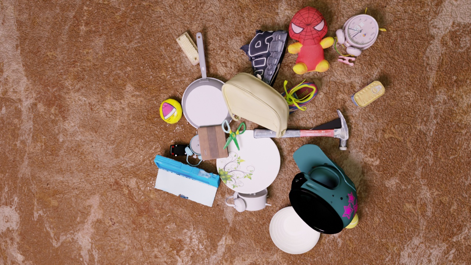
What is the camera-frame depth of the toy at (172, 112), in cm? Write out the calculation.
Edge pixels: (170, 98), (170, 123)
Physical size across the line of sight ≈ 9.4 cm
Size in pixels = 123 - 98 = 25 px
Focal length ≈ 340 px
Distance from the camera = focal length * physical size / size in pixels = 340 * 9.4 / 25 = 127.8 cm
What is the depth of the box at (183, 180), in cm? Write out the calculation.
Edge pixels: (154, 161), (219, 183)
Physical size across the line of sight ≈ 25.9 cm
Size in pixels = sqrt((219 - 154)^2 + (183 - 161)^2) = 69 px
Distance from the camera = focal length * physical size / size in pixels = 340 * 25.9 / 69 = 127.6 cm
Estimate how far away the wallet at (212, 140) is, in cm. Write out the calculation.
Edge pixels: (210, 126), (215, 158)
Physical size across the line of sight ≈ 11.8 cm
Size in pixels = sqrt((215 - 210)^2 + (158 - 126)^2) = 32 px
Distance from the camera = focal length * physical size / size in pixels = 340 * 11.8 / 32 = 125.4 cm
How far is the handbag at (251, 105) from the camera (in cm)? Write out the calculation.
Edge pixels: (221, 88), (288, 115)
Physical size across the line of sight ≈ 24.1 cm
Size in pixels = sqrt((288 - 221)^2 + (115 - 88)^2) = 72 px
Distance from the camera = focal length * physical size / size in pixels = 340 * 24.1 / 72 = 113.8 cm
